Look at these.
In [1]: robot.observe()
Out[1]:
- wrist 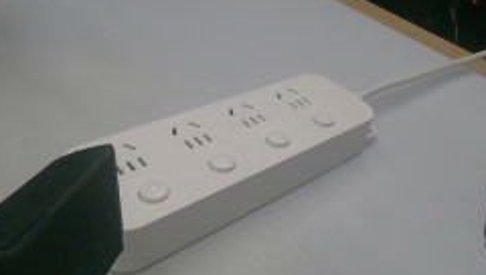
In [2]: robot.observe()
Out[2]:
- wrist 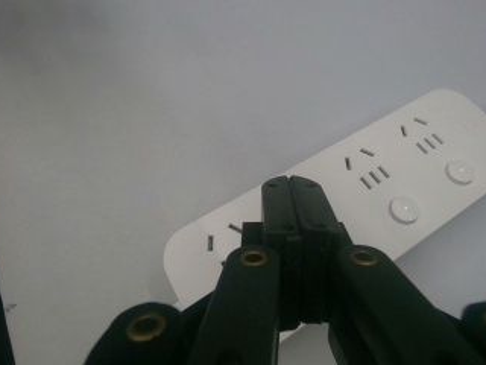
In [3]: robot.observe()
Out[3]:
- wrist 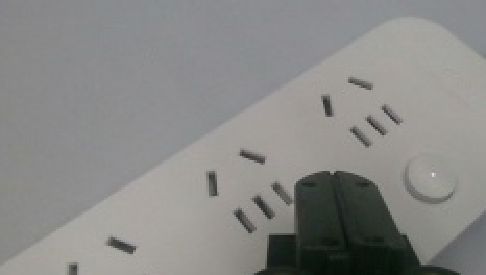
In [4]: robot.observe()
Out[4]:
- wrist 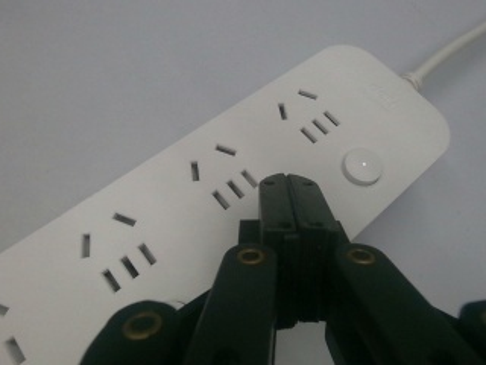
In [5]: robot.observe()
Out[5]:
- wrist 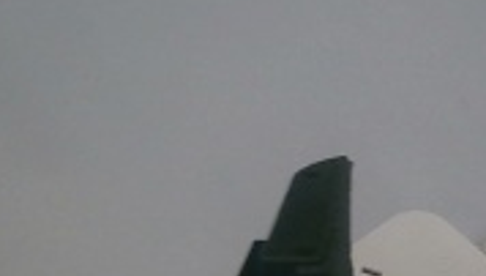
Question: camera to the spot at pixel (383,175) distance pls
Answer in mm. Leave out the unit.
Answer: 284

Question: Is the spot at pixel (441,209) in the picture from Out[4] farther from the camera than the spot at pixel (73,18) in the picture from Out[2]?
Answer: No.

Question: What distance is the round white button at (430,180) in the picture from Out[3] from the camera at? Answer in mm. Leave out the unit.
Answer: 122

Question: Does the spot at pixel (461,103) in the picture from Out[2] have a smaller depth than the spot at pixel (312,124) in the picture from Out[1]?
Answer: Yes.

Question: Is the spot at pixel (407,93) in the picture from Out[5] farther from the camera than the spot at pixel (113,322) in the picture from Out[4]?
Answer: Yes.

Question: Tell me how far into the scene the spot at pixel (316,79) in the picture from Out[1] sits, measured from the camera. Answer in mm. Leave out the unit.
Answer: 332

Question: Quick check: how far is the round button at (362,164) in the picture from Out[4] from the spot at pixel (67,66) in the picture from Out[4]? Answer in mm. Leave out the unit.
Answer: 156

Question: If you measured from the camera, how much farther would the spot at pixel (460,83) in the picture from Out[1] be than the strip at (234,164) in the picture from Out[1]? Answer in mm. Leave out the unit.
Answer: 195

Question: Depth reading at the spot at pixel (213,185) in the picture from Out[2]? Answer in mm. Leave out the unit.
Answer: 206

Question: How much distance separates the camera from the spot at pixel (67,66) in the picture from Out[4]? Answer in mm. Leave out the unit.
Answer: 174

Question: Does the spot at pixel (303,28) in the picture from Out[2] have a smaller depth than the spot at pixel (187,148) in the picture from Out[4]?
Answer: No.

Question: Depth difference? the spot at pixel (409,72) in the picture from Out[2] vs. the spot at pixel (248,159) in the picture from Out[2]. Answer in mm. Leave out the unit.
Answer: 39

